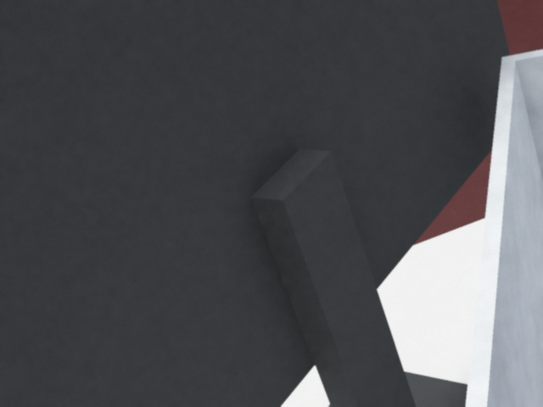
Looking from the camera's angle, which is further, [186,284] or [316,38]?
[316,38]

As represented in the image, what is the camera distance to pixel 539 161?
3.012 ft

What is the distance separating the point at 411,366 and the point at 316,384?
3.28 inches

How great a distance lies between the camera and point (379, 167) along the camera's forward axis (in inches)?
31.62

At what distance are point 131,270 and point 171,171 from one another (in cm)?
6.1

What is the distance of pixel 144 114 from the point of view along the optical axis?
0.621m

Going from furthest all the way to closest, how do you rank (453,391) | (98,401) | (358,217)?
(453,391) → (358,217) → (98,401)

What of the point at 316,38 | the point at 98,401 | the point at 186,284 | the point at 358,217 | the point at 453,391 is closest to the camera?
the point at 98,401

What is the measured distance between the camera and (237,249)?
0.691 meters

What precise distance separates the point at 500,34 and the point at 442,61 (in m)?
0.092

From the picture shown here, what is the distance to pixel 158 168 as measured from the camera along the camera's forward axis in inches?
24.91

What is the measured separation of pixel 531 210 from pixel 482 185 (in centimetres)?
204.7

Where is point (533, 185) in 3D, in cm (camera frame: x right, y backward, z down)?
(19.9, -86.4, -1.4)

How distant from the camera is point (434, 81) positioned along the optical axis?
851 millimetres

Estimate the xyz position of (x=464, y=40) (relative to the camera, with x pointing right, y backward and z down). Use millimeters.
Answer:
(149, -880, -126)

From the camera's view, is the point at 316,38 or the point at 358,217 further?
the point at 358,217

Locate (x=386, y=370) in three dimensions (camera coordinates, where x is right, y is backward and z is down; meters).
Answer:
(0.079, -0.782, 0.115)

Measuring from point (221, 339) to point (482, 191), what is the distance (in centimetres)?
221.5

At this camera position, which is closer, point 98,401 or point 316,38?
point 98,401

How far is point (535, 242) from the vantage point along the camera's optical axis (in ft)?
2.722

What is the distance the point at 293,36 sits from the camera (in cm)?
71.6

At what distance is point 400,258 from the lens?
83.3 centimetres

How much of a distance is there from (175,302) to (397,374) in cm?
21.1
